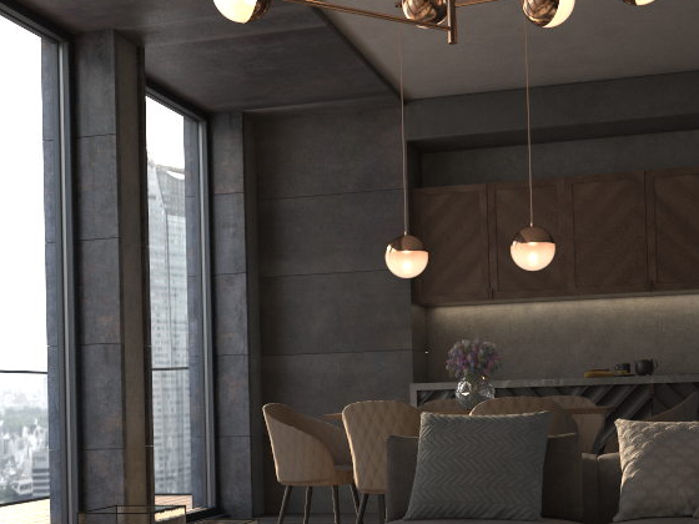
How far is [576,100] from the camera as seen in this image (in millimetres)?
7947

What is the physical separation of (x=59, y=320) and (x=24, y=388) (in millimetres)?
526

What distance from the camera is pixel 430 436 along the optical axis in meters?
4.26

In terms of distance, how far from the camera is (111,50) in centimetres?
649

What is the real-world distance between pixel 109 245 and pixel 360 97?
2.47 metres

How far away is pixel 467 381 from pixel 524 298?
234cm

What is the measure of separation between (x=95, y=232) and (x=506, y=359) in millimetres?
3418

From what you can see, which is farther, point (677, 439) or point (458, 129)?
point (458, 129)

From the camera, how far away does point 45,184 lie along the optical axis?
6.23 metres

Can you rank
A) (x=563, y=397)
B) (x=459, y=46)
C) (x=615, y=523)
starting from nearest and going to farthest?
(x=615, y=523) < (x=563, y=397) < (x=459, y=46)

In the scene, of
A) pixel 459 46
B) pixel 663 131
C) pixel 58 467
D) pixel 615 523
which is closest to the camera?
pixel 615 523

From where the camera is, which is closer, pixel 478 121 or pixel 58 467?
pixel 58 467

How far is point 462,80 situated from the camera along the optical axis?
785cm

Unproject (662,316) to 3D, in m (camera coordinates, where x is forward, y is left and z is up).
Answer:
(8.07, -2.30, -0.40)

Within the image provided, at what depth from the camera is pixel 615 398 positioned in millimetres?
7544

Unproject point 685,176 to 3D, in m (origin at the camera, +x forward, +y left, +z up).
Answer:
(7.80, -2.37, 0.60)

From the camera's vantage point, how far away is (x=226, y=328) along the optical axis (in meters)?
8.17

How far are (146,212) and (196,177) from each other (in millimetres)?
1504

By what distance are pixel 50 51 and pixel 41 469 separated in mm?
2346

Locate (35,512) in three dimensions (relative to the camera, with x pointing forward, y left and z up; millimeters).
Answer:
(5843, 1683, -1340)

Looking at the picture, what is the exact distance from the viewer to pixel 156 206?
296 inches

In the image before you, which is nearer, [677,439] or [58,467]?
[677,439]

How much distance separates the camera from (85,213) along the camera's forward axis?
6.43m
